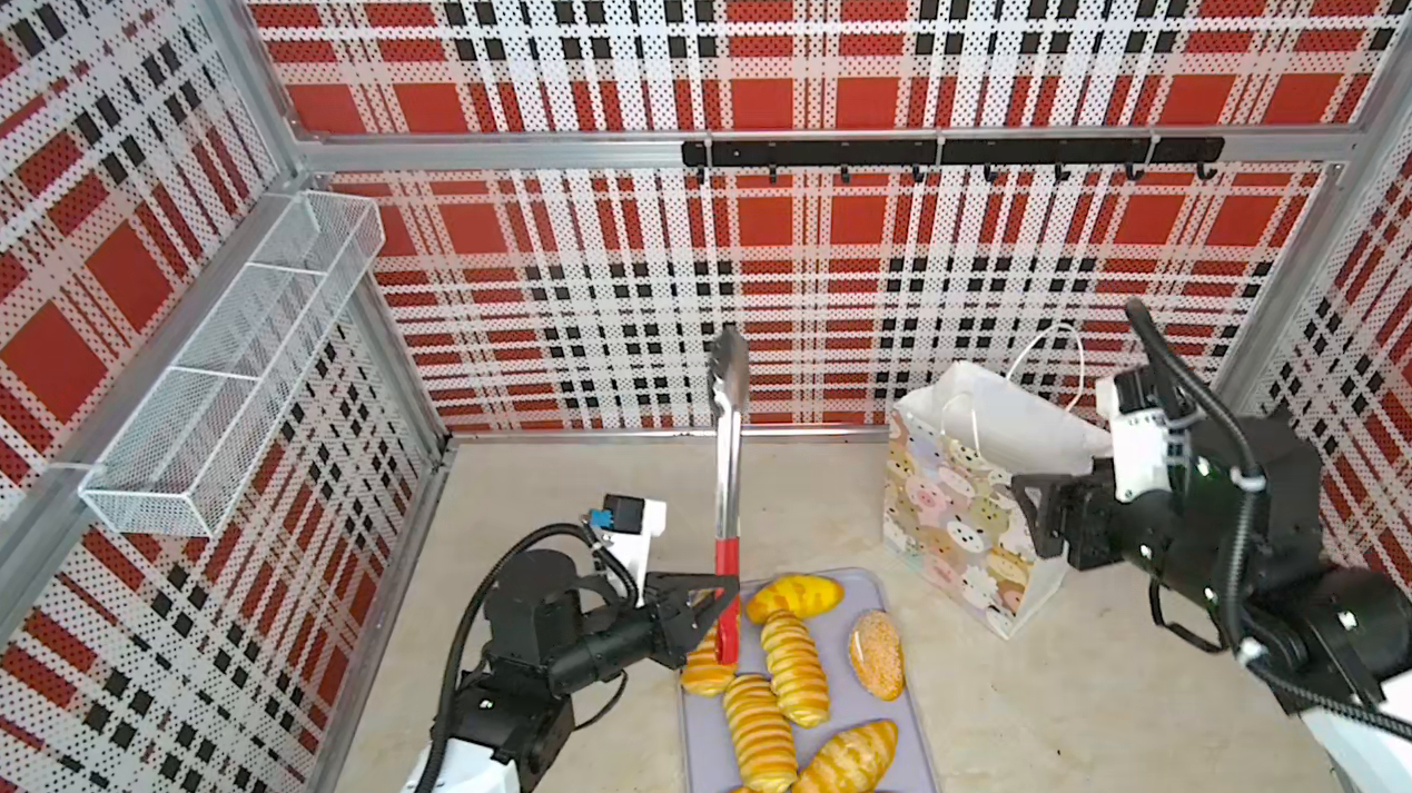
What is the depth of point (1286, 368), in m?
1.089
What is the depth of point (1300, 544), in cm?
47.9
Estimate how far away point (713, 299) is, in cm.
110.2
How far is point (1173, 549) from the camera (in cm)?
53.7
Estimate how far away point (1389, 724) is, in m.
0.418
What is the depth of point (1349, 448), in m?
0.966
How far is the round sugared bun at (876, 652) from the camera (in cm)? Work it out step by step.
Edge pixels: (876, 608), (876, 696)
True size ≈ 10.3 cm
Size in pixels = 696 - 608 = 88 px
Focal length ≈ 820 px
Depth = focal length × true size / size in pixels = 820 × 10.3 / 88 = 96.0 cm
